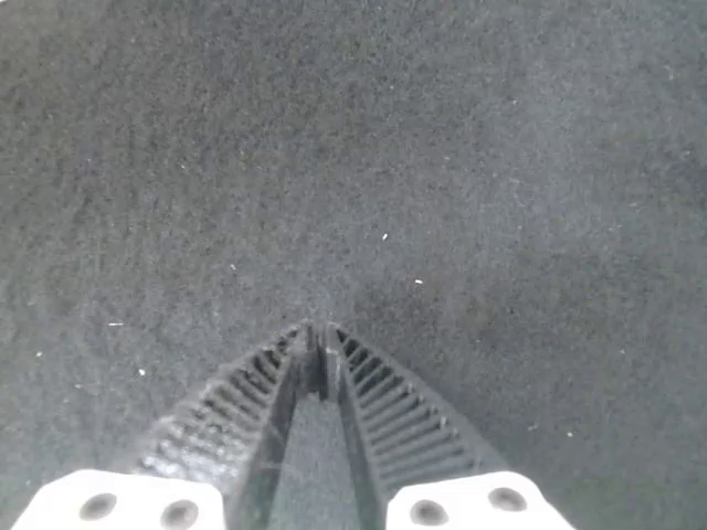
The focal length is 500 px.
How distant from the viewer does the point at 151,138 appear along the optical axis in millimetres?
156

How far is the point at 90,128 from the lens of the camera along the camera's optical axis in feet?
0.514

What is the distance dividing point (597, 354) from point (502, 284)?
35 millimetres

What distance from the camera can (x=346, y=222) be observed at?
152 mm

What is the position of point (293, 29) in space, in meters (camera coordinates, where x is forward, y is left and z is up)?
(0.157, 0.017, 0.071)

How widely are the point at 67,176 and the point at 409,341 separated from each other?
116mm

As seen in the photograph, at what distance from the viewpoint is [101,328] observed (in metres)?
0.151

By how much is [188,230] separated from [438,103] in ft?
0.282

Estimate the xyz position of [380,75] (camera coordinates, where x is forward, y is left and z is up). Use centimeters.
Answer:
(15.6, -1.0, 5.7)

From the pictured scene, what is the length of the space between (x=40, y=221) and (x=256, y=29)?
89mm

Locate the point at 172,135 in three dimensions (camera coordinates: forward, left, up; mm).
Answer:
(155, 54, 38)

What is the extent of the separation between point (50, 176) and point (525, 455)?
16.6cm

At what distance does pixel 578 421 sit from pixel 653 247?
57mm

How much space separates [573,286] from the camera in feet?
0.496

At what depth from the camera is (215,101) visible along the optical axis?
0.156 m

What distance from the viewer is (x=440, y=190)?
0.503ft

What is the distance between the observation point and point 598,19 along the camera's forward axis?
0.514 feet

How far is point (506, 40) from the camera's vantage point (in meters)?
0.157
